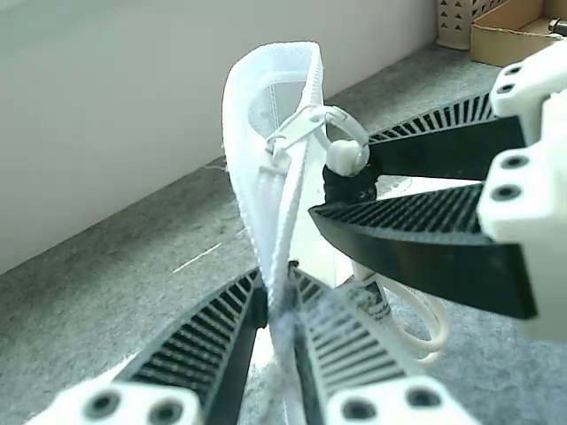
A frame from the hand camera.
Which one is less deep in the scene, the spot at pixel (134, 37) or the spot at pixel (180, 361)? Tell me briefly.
The spot at pixel (180, 361).
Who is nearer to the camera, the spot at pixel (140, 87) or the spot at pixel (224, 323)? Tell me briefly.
Looks like the spot at pixel (224, 323).
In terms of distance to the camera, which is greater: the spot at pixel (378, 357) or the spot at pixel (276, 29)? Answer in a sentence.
The farther one is the spot at pixel (276, 29).
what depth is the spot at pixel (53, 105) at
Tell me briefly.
Roughly 50.1 centimeters.
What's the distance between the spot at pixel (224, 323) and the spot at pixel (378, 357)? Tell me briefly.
Close to 4.3 centimeters.
